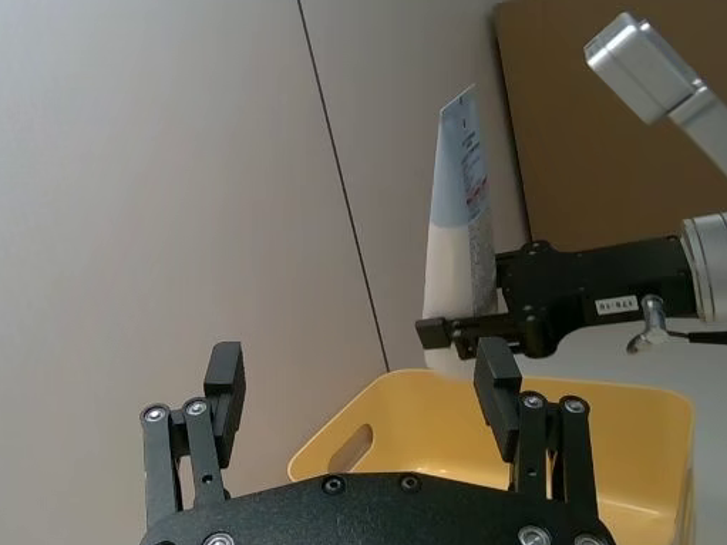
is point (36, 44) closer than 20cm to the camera no
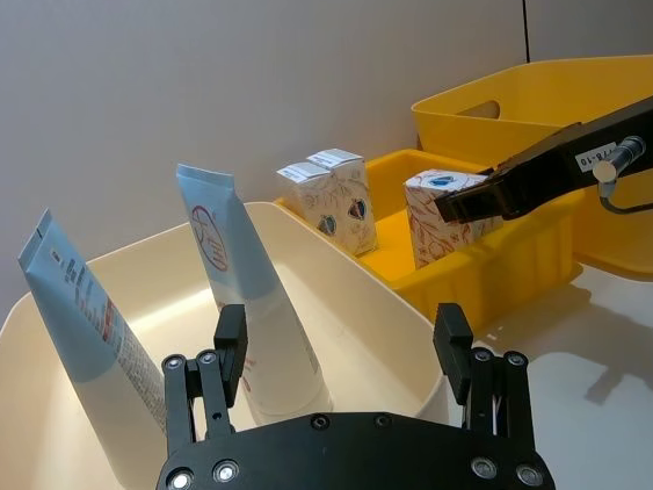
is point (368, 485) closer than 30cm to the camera yes
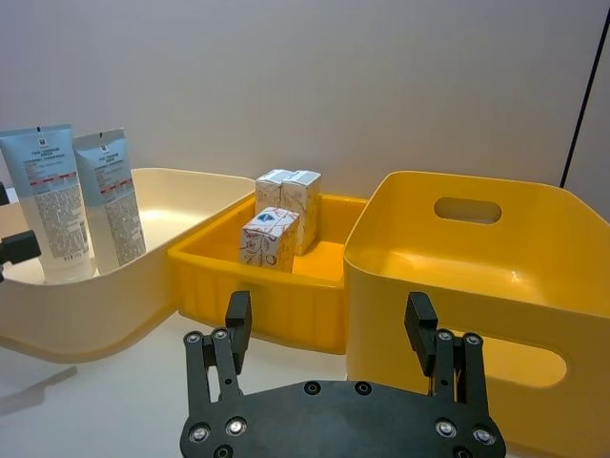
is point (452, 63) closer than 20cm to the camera no
